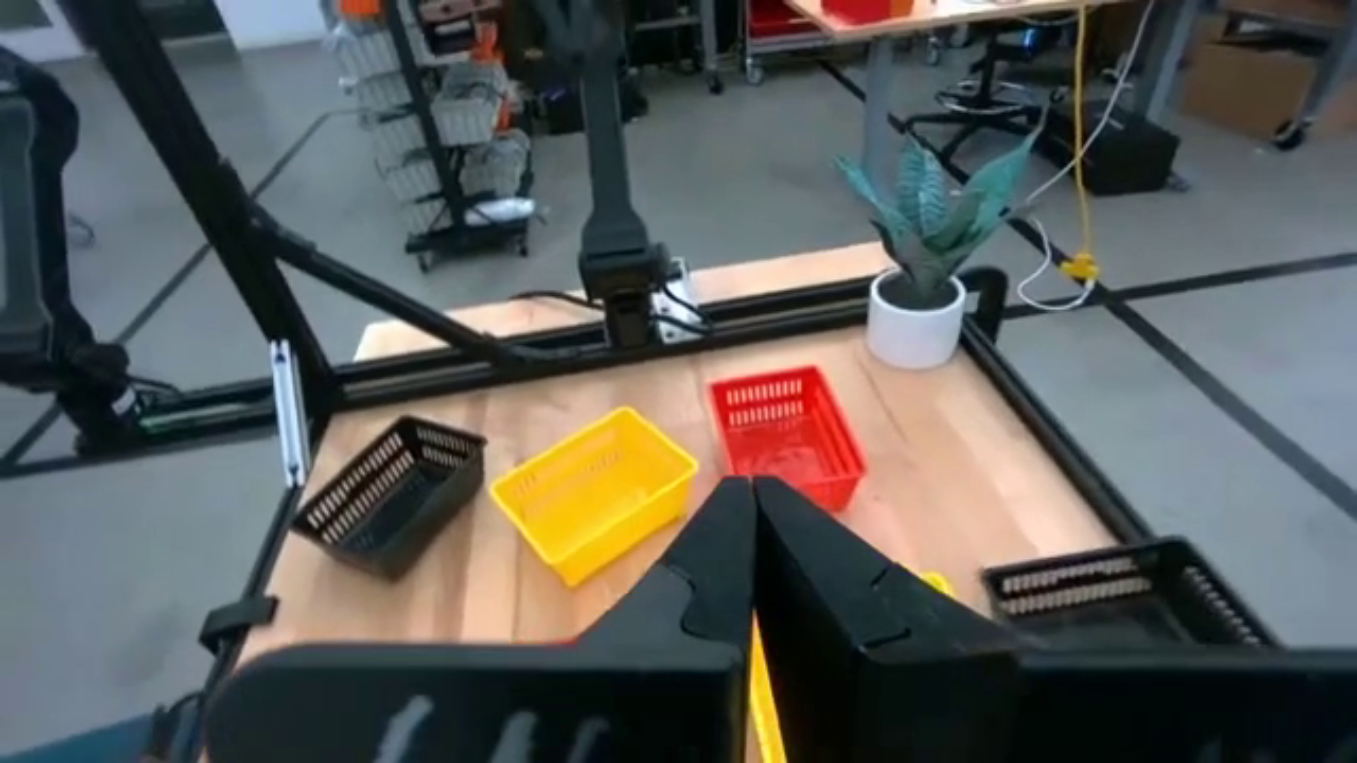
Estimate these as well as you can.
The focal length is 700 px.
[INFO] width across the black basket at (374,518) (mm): 152
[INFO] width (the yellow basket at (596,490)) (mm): 152
